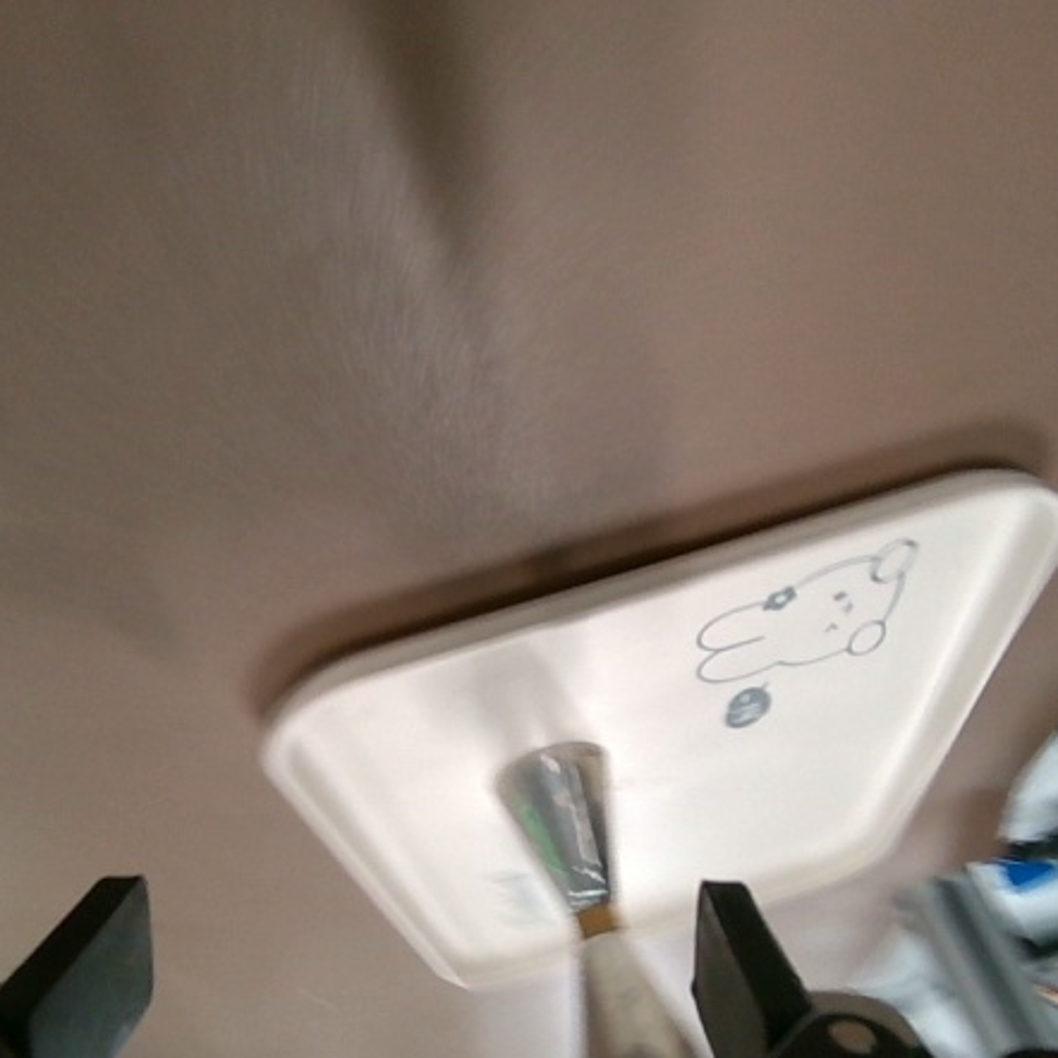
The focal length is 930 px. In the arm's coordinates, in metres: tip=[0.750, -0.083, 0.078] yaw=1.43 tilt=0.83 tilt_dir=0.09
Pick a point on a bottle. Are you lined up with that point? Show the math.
Bottle: pixel (556, 824)
Spot straight below the gripper: (347, 594)
Gap right in the picture ≈ 0.050 m
Gap up in the picture ≈ -0.113 m
Picture right, in the arm's axes = (cos(yaw), sin(yaw)) = (cos(1.43), sin(1.43)) = (0.140, 0.990)
Picture up, in the arm's axes = (-sin(yaw), cos(yaw)) = (-0.990, 0.140)
Move = gap right * picture right + gap up * picture up = 0.050 * (0.140, 0.990) + (-0.113) * (-0.990, 0.140) = (0.119, 0.034) m
Goal = tip + move = (0.750, -0.083) + (0.119, 0.034) = (0.869, -0.049) m
Length of the move = sqrt(0.119^2 + 0.034^2) = 0.124 m
Lined up (within 0.02 m)? 0.124 >= 0.02, so no
